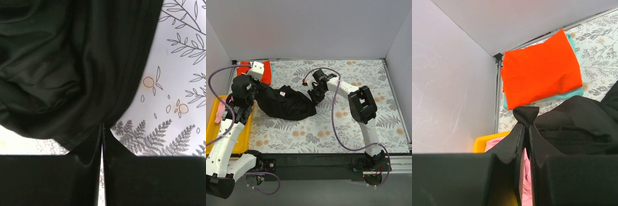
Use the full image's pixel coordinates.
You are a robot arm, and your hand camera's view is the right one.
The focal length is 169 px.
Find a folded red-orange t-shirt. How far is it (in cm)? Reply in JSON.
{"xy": [541, 73], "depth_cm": 47.3}
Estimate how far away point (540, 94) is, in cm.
45.7
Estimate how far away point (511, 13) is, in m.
0.55
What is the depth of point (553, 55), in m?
0.48
